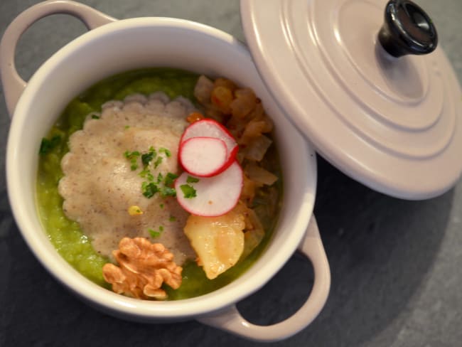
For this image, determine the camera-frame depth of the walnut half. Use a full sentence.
The distance from the camera to the walnut half is 24.9cm.
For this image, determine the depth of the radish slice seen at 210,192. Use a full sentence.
Seen from the camera, the radish slice seen at 210,192 lies at a depth of 25.6cm.
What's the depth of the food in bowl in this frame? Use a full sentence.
Looking through the camera, the food in bowl is about 26.1cm away.
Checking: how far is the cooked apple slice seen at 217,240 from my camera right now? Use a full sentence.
Seen from the camera, the cooked apple slice seen at 217,240 lies at a depth of 25.1cm.
